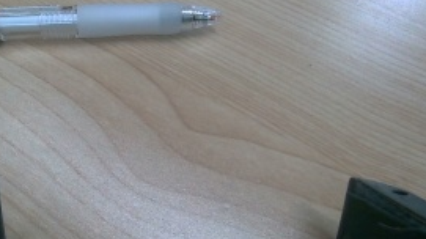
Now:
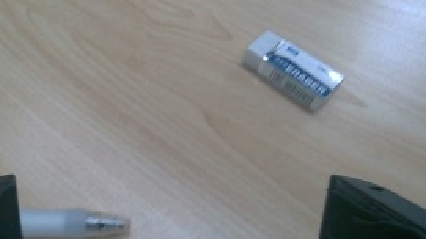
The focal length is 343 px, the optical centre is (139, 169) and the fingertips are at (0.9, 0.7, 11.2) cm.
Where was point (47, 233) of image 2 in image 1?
[141, 29]
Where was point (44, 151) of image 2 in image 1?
out of view
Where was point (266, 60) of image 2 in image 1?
out of view
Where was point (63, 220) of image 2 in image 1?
[158, 12]
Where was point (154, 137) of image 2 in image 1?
out of view
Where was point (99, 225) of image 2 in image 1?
[193, 17]
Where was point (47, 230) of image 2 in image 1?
[141, 24]
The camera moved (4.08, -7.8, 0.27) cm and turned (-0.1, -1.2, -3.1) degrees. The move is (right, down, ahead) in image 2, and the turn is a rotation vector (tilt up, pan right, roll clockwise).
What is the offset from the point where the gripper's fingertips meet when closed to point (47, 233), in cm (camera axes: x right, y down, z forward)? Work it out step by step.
Same point in image 1: (141, 29)
Lens distortion: small
Corrected for the turn = (141, 29) rotated by (0.1, 1.2, 3.1) degrees = (156, 29)
Shift in y = 29 - 233 = -204 px
Pixels from centre = 29 - 169 = -140 px
Depth = (focal length · move down - pixels from centre · move ahead) / shift = (343 · (-7.8) - (-140) · 0.27) / (-204) = (-2675.4 - (-37.8)) / (-204) = -2637.6 / (-204) = 12.9 cm
Right of the camera = (x - centre x) · depth / focal length = (47 - 139) · 12.9 / 343 = -3.5 cm
Down from the camera = (y - centre y) · depth / focal length = (233 - 169) · 12.9 / 343 = 2.4 cm
From the fingertips = (right, down, depth) - fingertips = (-3.5, 2.4, 12.9) - (0.9, 0.7, 11.2) = (-4.4, 1.7, 1.7) cm
Would closing now pinch that exact spot? no
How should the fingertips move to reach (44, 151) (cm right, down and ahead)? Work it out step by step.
Same point in image 1: out of view, so can't triangulate
Depth ≈ 14.9 cm
Right of the camera = (x - centre x) · depth / focal length = (44 - 139) · 14.9 / 343 = -4.1 cm
Down from the camera = (y - centre y) · depth / focal length = (151 - 169) · 14.9 / 343 = -0.8 cm
From the fingertips = (right, down, depth) - fingertips = (-4.1, -0.8, 14.9) - (0.9, 0.7, 11.2) = (-5.0, -1.5, 3.7) cm
Would closing now pinch that exact spot? no
